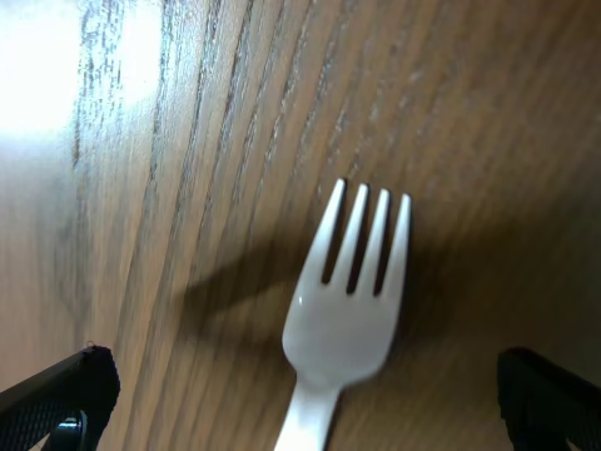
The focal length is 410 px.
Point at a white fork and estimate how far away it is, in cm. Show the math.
Position in the image: (343, 312)
Edge pixels: (289, 307), (392, 337)
Span in the image = sqrt((392 - 289)**2 + (337 - 307)**2) = 107 px
Physical span ~ 2.8 cm
Depth = focal length * physical span / span in the image = 410 * 2.8 / 107 = 10.7 cm
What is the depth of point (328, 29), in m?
0.082
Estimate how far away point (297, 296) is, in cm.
10.3
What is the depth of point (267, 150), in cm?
9.3
